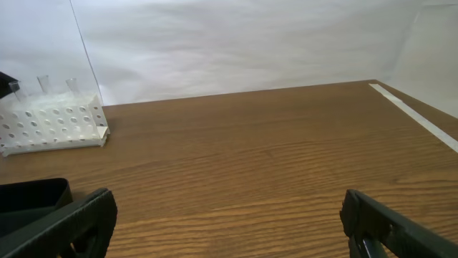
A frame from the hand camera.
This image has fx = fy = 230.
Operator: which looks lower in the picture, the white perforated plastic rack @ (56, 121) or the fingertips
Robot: The fingertips.
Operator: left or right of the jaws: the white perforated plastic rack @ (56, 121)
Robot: Left.
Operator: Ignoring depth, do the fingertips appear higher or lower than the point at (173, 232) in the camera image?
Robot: Higher.
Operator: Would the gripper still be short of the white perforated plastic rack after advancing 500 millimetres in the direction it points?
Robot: No.
